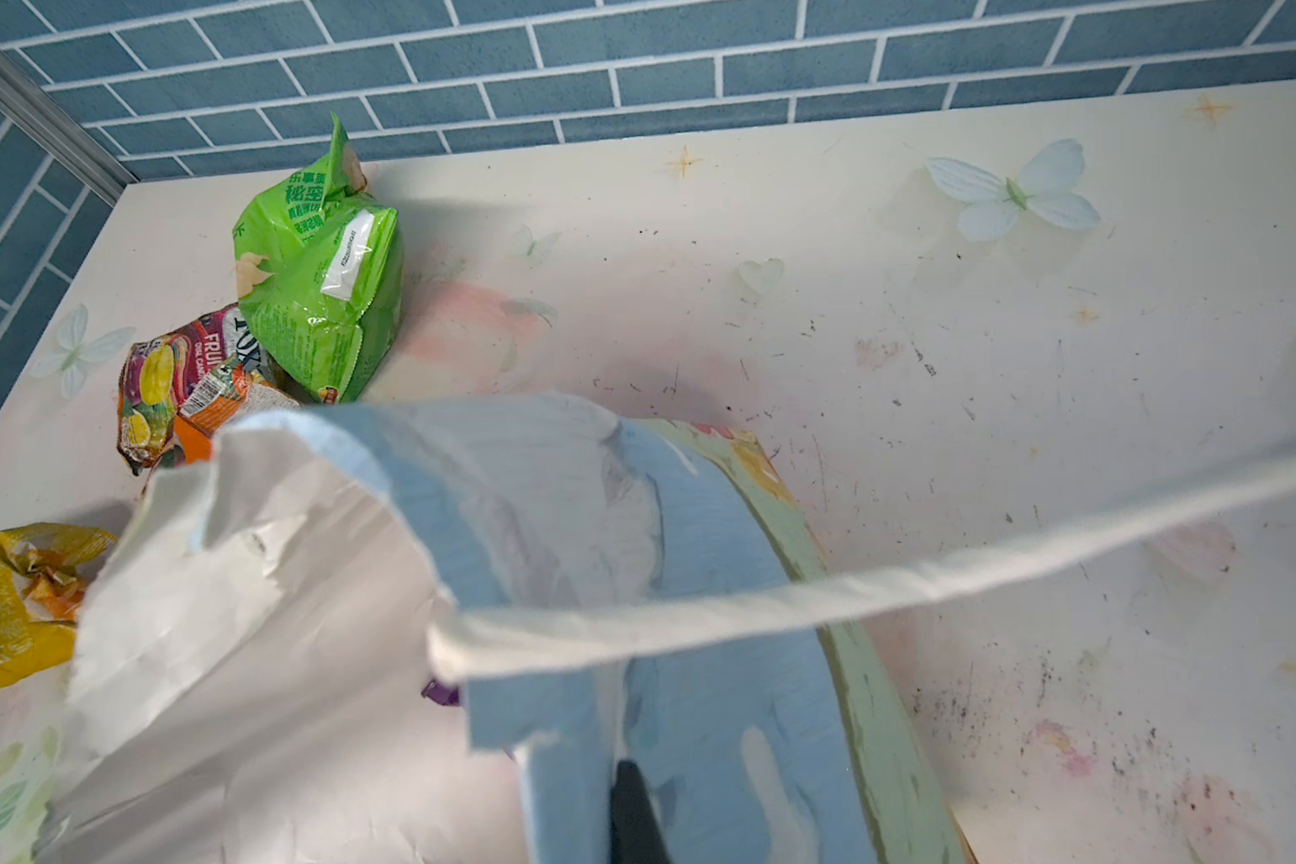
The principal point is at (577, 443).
Operator: What translation vector, in mm, points from the camera to the green packet? Axes: x right, y down, z forward.
Robot: [-210, -159, 426]
